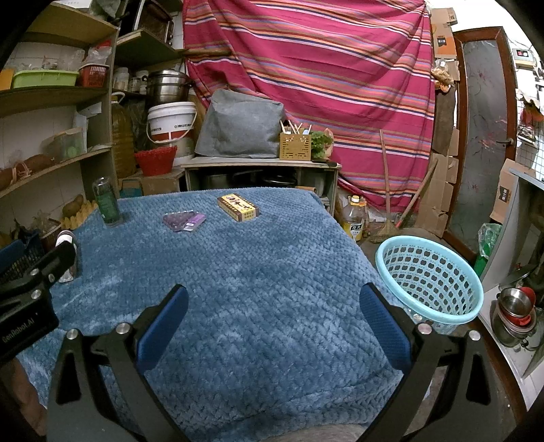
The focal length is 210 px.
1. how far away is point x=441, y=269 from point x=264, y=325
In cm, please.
43.1
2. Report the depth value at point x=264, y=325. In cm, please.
22.3
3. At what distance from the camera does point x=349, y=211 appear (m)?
1.258
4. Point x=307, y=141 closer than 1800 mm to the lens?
Yes.
